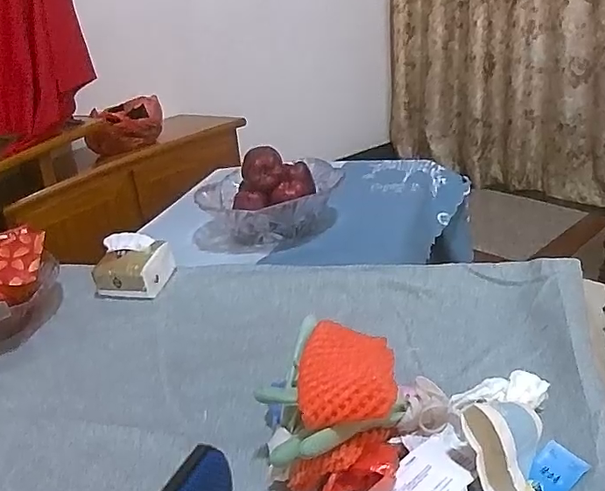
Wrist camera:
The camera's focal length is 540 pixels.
Q1. distance the spot at [228, 12] and the spot at [487, 3]
In m, please. Use a full sentence.
A1. Measured in 3D, the distance from the spot at [228, 12] to the spot at [487, 3] is 1.16 m.

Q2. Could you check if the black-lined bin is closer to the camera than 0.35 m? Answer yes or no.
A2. I can't see the black-lined bin here.

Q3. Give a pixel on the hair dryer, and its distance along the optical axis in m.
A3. I'd need a view that shows the hair dryer, and this one doesn't.

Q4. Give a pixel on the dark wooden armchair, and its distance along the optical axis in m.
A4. I can't tell, because I don't see any dark wooden armchair.

Q5. Give the pixel coordinates of a tissue box.
A5. [133, 268]

Q6. Less than 4 m between the lens and the spot at [539, 214]? Answer yes or no.
A6. Yes.

